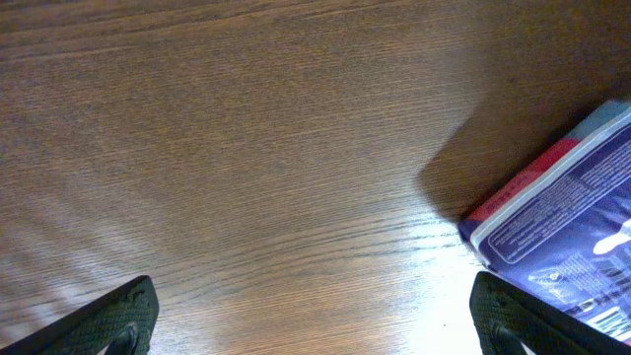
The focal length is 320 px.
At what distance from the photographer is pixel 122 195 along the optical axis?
19.5 cm

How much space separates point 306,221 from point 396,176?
0.067 m

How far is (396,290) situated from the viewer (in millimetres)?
248

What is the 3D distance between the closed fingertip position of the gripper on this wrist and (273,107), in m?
0.118

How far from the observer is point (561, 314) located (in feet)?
0.222

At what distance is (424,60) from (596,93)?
0.390 feet

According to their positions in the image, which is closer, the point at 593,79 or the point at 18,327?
the point at 593,79

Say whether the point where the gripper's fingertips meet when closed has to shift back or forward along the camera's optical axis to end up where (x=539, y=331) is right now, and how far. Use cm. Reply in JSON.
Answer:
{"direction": "back", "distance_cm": 2.8}

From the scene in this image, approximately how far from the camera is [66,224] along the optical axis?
7.82 inches

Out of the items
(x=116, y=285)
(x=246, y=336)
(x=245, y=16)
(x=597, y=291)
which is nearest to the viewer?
(x=245, y=16)

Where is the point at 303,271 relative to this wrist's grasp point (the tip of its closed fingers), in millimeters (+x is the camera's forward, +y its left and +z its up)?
(136, 8, -34)

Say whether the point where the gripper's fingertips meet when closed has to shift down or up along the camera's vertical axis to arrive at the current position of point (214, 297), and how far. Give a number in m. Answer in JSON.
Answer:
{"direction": "down", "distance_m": 0.053}

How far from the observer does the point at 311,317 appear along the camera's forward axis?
0.249 m

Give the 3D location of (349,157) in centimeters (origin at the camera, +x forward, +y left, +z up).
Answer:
(20.1, -2.1, 1.3)

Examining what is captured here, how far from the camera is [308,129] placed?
19.2 cm

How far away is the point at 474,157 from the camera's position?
0.210 m

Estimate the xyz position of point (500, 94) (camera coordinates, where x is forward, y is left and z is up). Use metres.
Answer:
(0.195, -0.113, 0.052)

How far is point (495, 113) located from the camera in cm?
20.0

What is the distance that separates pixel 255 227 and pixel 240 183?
33 mm

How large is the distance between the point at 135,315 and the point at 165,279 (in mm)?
153

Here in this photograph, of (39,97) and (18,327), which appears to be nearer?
(39,97)

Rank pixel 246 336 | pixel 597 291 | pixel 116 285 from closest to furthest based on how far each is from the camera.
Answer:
pixel 597 291 → pixel 116 285 → pixel 246 336

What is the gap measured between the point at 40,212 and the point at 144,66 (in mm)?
114

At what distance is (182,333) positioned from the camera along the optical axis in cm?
24.2

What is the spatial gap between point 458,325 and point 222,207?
221mm

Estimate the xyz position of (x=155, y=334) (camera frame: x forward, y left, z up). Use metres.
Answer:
(0.240, 0.122, -0.118)

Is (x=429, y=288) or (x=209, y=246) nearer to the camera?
(x=209, y=246)
